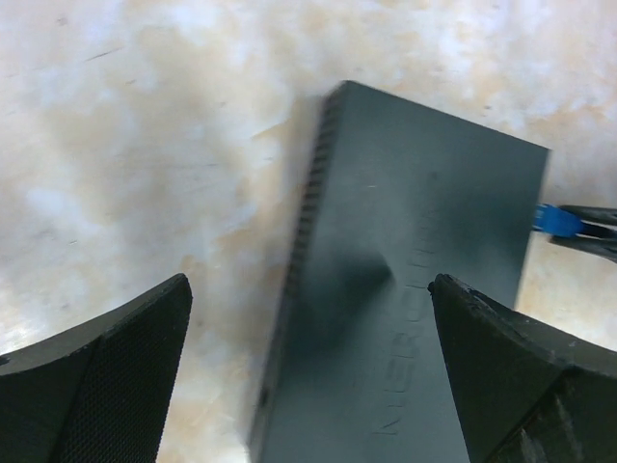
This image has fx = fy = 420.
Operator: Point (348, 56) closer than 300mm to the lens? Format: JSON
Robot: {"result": true}
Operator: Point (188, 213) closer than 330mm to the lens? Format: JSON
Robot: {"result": true}
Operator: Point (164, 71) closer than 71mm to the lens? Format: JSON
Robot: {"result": false}
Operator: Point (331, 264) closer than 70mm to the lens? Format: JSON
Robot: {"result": false}
